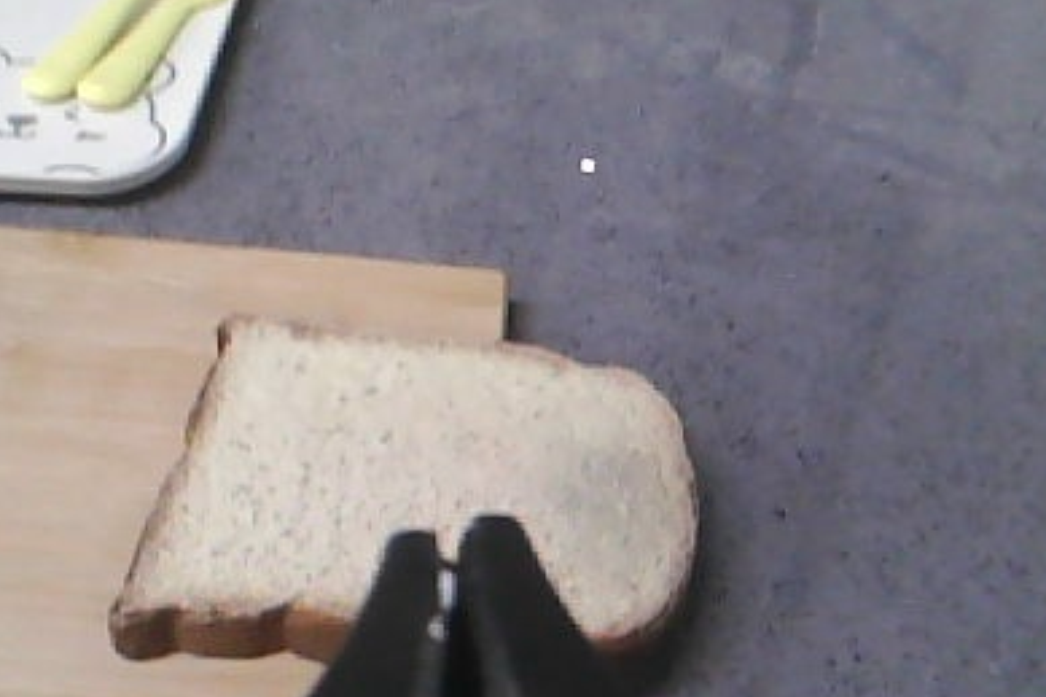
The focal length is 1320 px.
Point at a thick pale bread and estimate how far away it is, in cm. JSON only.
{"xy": [334, 442], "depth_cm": 35.7}
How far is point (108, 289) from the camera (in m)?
0.43
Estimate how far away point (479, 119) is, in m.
0.55
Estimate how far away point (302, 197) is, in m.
0.50
